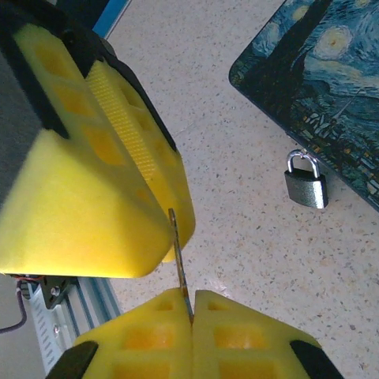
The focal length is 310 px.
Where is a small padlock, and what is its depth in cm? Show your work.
Pixel: (306, 188)
Edges: (286, 182), (325, 177)
Size in the image = √((325 − 286)² + (182 − 177)²) = 39 px
Actual size ≈ 3.1 cm
Distance from the camera = focal length × actual size / size in the image = 310 × 3.1 / 39 = 24.6 cm
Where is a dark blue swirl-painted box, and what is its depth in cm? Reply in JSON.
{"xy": [361, 118], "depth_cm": 17.6}
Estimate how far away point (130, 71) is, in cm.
11.6
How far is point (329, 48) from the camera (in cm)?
19.8
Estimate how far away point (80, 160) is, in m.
0.059
